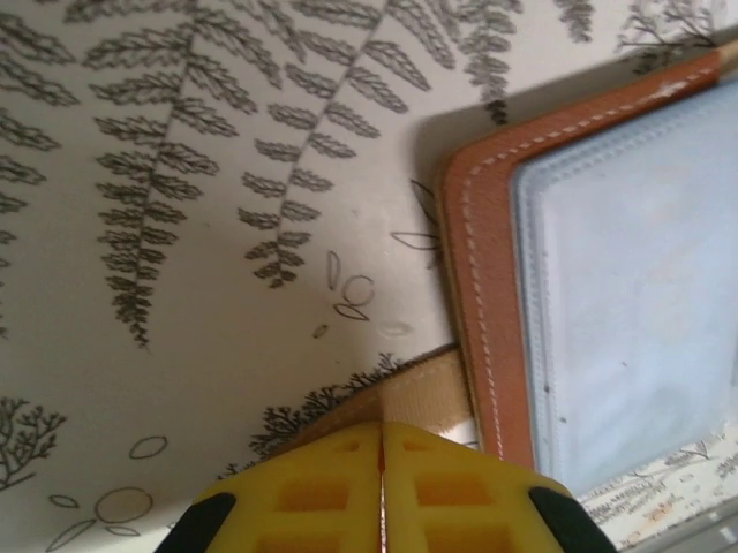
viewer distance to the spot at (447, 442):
3 inches.
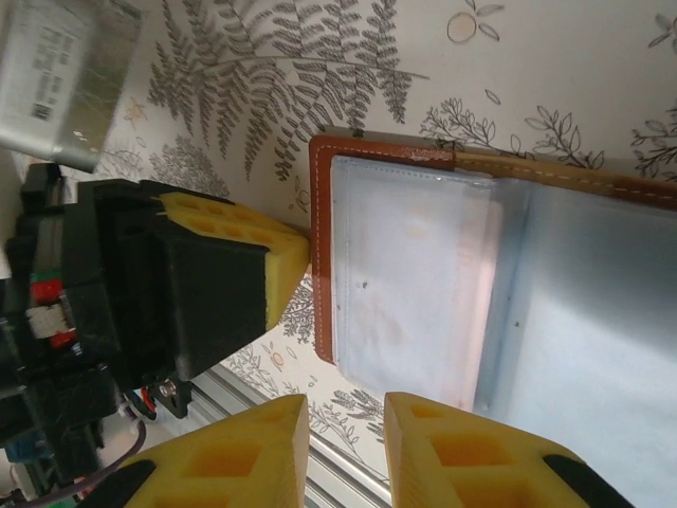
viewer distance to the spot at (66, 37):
4 inches.
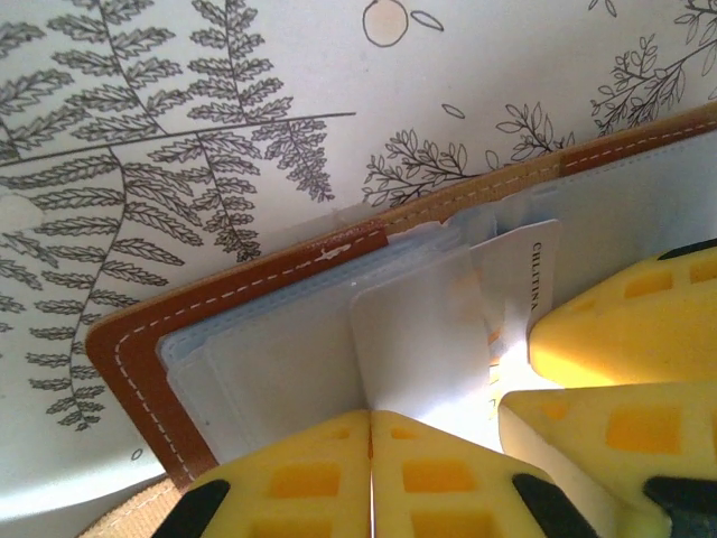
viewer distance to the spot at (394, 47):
3 inches.
